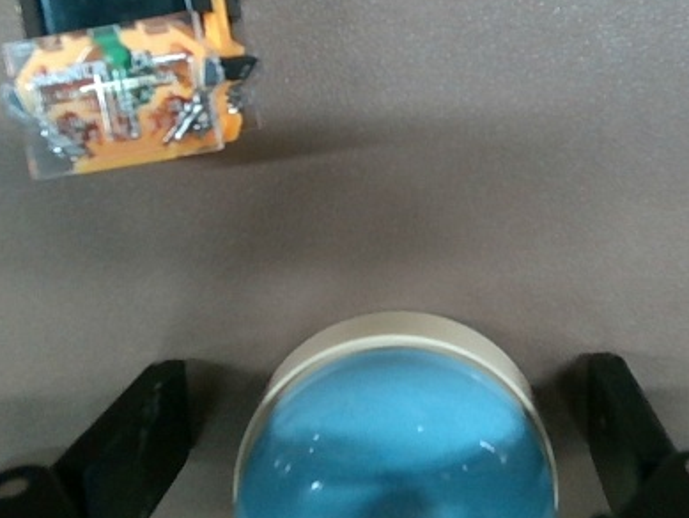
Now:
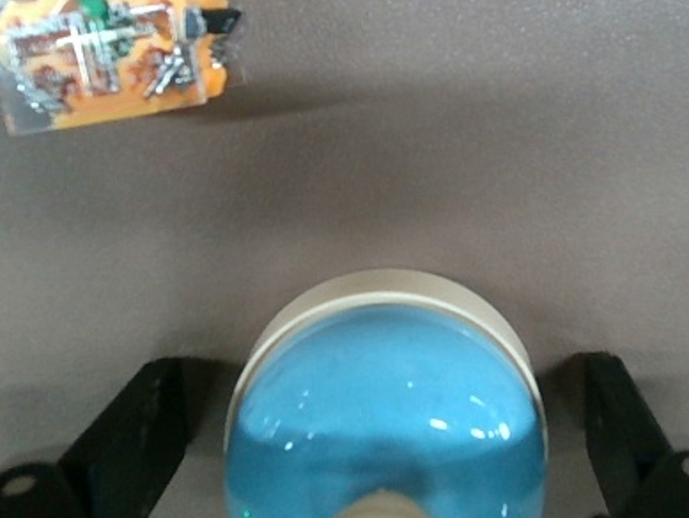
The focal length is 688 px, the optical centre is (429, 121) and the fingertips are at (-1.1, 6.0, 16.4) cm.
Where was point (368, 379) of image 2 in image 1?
[379, 422]
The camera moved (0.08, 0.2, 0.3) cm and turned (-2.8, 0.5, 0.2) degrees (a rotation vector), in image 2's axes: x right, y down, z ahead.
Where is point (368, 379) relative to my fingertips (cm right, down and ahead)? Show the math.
Same point in image 1: (379, 422)
Lens distortion: small
Corrected for the turn = (379, 422) rotated by (2.8, -0.5, -0.2) degrees = (375, 383)
Parallax in x = 375 − 368 = 7 px, too small to triangulate
Depth by eye ≈ 11.3 cm
Right of the camera = (x − centre x) × depth / focal length = (368 − 429) × 11.3 / 688 = -1.0 cm
Down from the camera = (y − centre y) × depth / focal length = (379 − 121) × 11.3 / 688 = 4.2 cm
From the fingertips = (right, down, depth) − fingertips = (-1.0, 4.2, 11.3) − (-1.1, 6.0, 16.4) = (0.1, -1.8, -5.1) cm
Is that point where the fingertips would close? no
